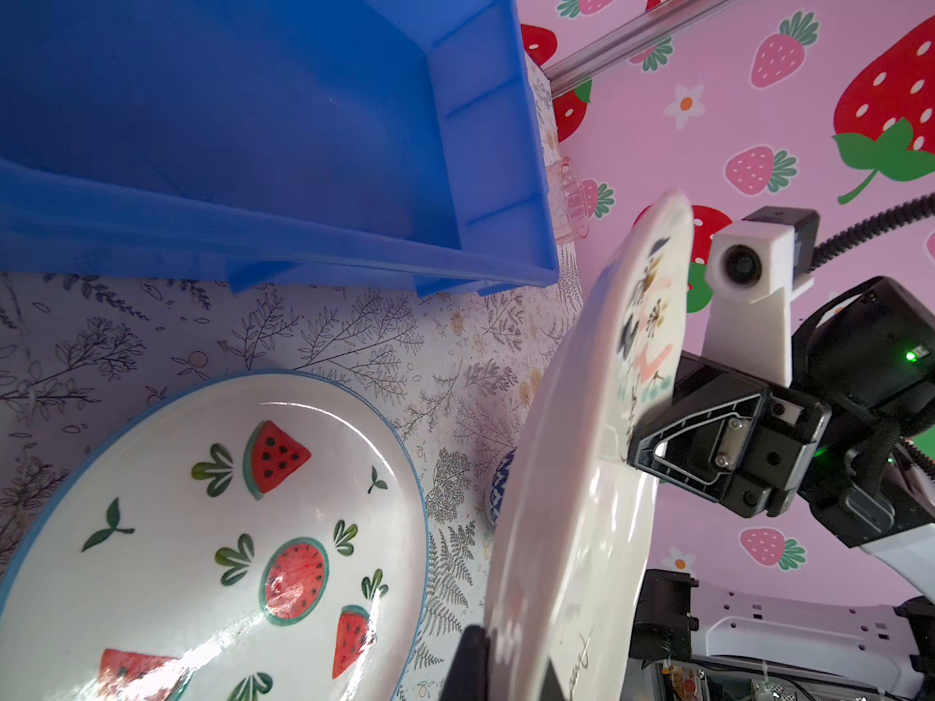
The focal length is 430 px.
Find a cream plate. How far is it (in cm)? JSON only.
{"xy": [203, 624], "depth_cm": 18.8}
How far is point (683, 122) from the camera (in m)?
0.706
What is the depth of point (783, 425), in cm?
23.5
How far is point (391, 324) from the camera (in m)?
0.341
